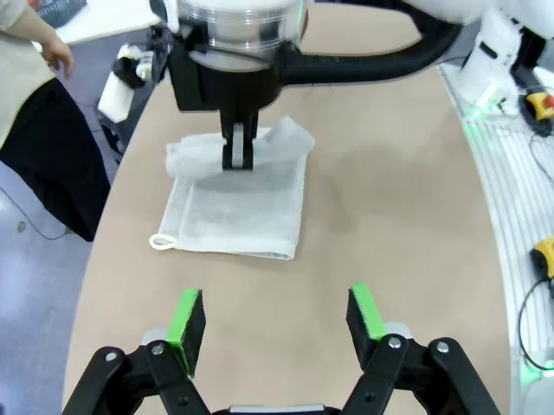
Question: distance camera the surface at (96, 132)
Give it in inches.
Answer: 66.9 inches

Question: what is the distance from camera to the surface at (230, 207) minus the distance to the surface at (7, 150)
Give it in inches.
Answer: -6.8 inches

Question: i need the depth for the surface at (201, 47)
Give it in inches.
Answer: 7.0 inches

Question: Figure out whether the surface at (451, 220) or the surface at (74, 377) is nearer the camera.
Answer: The surface at (74, 377)

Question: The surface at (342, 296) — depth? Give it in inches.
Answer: 14.3 inches

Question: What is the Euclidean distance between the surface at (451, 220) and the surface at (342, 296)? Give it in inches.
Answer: 7.9 inches

